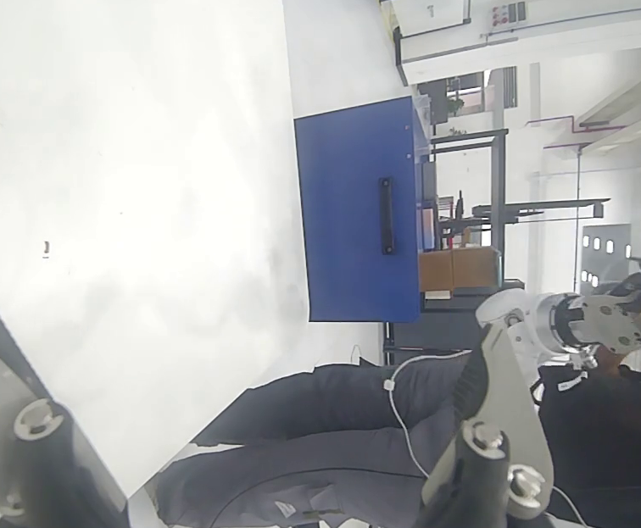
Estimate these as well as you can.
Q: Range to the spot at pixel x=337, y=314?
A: Roughly 788 millimeters.
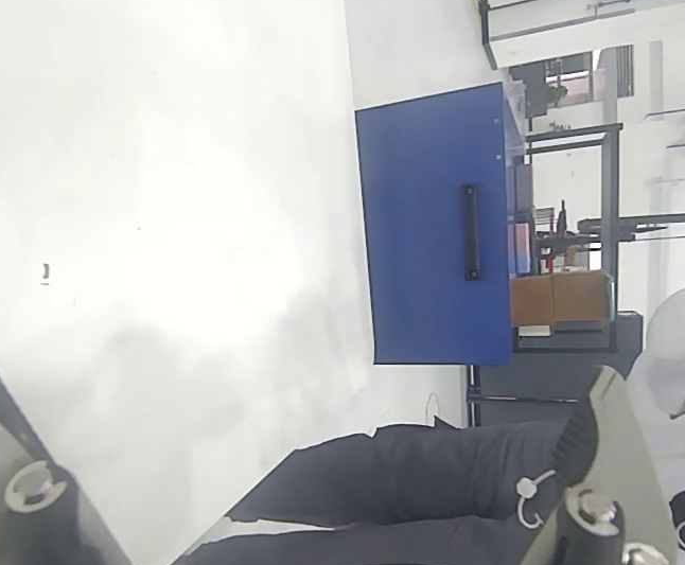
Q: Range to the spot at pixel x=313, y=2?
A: Roughly 624 millimeters.
